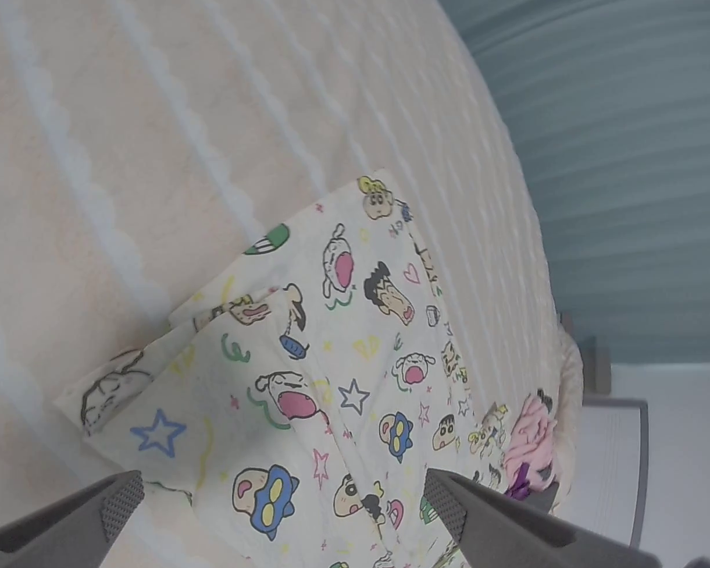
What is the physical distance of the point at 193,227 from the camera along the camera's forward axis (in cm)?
15.4

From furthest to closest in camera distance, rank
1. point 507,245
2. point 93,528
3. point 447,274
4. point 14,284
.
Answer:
point 507,245, point 447,274, point 14,284, point 93,528

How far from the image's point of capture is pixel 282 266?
19.5 cm

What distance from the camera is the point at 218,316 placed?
0.149 meters

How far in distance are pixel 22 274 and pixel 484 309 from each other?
0.535 meters

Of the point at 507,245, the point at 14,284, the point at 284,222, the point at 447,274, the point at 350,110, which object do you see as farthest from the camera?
the point at 507,245

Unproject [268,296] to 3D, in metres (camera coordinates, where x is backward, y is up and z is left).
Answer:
(-0.182, -0.007, 0.053)

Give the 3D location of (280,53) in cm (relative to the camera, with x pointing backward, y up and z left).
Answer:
(-23.6, 20.9, 5.5)

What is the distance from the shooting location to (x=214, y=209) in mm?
166

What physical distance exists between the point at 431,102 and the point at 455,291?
31.3cm

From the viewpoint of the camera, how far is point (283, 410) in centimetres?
16.3

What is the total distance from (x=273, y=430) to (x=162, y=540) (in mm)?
90

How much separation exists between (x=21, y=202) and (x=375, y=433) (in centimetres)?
28.7

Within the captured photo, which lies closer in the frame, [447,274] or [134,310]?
[134,310]

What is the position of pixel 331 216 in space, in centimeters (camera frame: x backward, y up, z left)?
(-24.0, 5.4, 1.7)

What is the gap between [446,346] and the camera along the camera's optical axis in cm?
36.2

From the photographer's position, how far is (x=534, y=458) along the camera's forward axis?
21.62 inches

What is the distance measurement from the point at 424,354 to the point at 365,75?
1.068 feet

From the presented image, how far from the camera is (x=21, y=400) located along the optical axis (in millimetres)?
72

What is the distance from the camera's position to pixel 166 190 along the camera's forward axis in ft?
0.475

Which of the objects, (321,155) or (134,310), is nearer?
(134,310)

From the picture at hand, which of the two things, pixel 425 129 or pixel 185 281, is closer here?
pixel 185 281

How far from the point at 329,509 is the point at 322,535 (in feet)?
0.067
